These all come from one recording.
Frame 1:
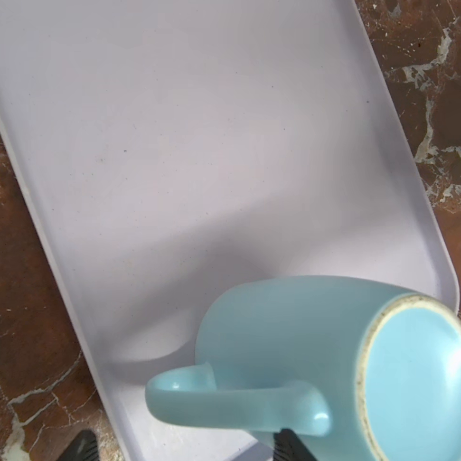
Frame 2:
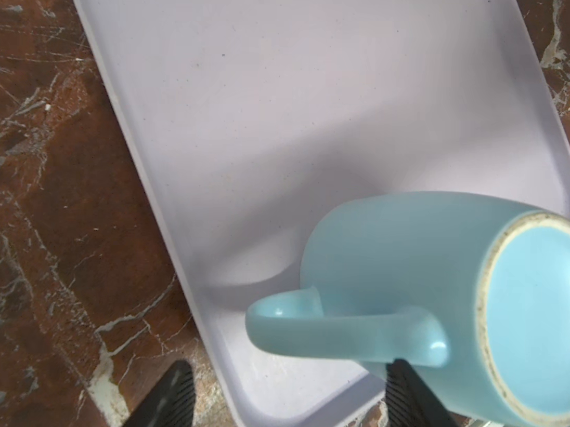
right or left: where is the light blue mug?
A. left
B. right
B

